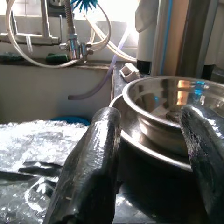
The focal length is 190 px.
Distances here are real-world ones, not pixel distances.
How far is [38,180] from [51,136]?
4.6 cm

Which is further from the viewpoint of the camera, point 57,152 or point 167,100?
point 167,100

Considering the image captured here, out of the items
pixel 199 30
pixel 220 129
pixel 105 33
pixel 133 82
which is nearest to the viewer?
pixel 220 129

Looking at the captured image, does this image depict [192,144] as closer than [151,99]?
Yes

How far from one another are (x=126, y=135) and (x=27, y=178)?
8.2 centimetres

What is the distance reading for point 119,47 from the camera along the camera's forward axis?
0.55 metres

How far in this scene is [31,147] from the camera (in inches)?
6.29

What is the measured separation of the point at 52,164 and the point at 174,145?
0.329ft

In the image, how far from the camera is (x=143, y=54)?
469mm

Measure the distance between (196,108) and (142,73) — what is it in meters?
0.38

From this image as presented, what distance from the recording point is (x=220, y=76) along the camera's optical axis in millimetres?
459

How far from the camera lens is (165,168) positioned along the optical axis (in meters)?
0.14

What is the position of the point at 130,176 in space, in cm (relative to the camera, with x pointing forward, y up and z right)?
(15.7, -5.4, 1.6)

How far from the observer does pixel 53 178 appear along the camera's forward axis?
0.448 feet

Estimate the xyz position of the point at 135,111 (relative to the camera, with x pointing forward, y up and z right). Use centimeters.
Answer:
(17.3, 0.1, 2.2)

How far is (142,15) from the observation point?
1.387ft

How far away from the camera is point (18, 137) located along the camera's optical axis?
6.74 inches
